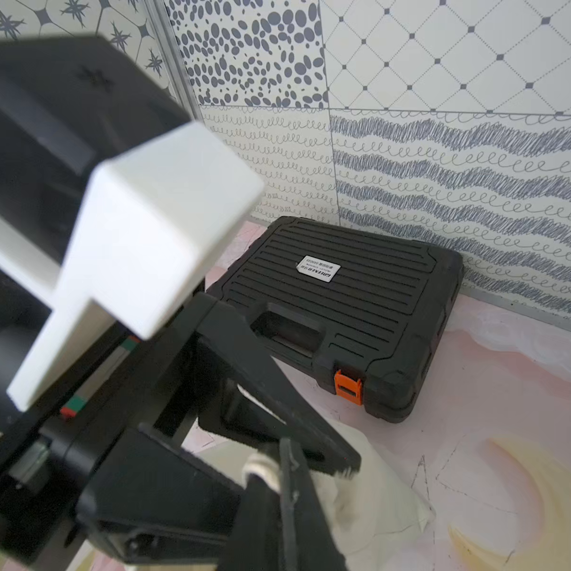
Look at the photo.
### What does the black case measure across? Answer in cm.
35.8 cm

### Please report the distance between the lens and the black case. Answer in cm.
44.6 cm

